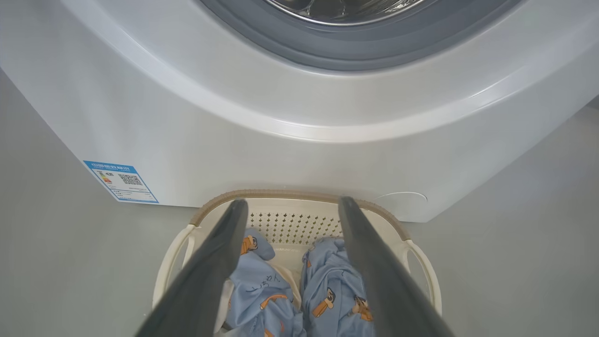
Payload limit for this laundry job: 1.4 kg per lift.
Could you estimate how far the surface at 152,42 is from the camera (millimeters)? 191
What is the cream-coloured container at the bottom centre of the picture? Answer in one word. Basket
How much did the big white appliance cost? I can't tell from the photo what it cost.
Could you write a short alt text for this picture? A basket of blue patterned clothes sits in front of a white front-loading washing machine, with two dark gripper fingers in view.
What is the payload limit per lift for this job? The payload limit is 1.4 kg per lift.
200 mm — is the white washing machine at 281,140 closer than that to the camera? no
